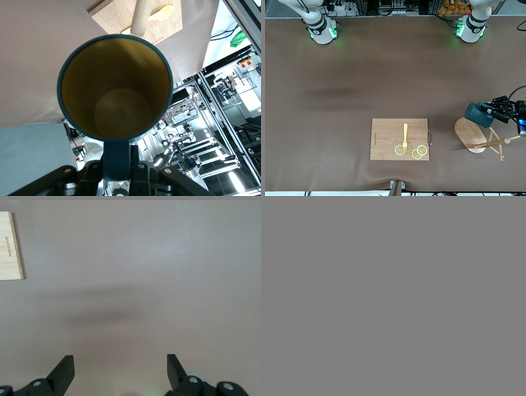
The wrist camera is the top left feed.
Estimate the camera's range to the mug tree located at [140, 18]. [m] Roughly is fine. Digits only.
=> 0.26
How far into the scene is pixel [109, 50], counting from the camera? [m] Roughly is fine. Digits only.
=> 0.13
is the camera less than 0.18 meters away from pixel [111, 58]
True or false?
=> true
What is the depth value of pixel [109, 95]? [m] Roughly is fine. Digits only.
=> 0.19
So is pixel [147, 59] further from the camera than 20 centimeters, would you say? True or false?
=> false
